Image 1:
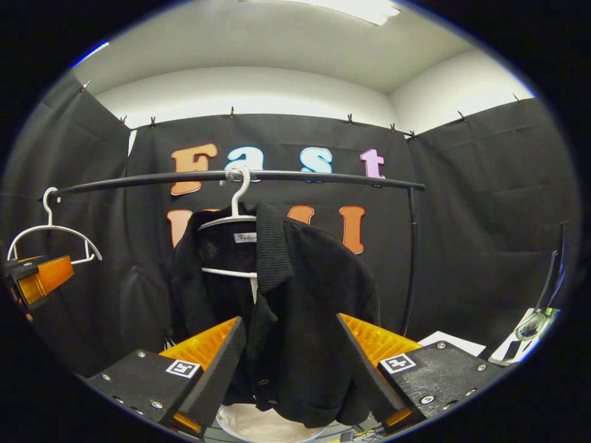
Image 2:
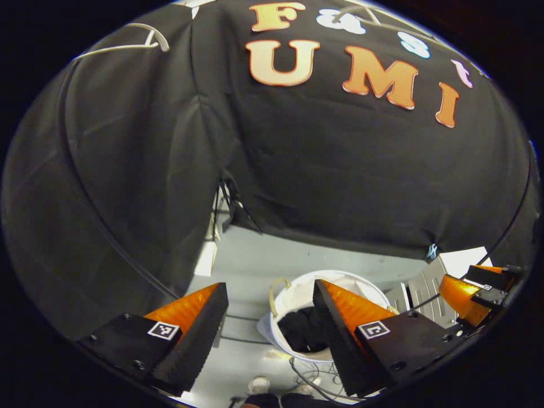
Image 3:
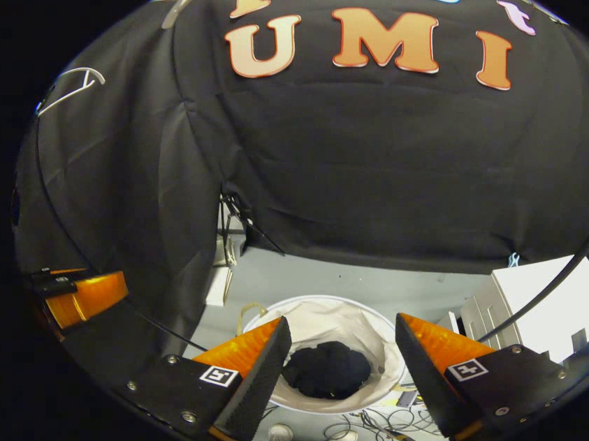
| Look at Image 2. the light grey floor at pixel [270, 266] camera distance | 116.0 centimeters |
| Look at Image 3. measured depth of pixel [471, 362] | 6.0 centimeters |
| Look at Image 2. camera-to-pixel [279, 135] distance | 79.8 centimeters |
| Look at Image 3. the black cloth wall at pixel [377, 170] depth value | 89.3 centimeters |
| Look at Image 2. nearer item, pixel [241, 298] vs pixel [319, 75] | Pixel [319, 75] |
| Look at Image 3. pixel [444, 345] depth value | 8.9 centimeters |
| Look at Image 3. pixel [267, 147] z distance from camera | 99.0 centimeters |
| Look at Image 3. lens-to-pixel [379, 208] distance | 103.4 centimeters |
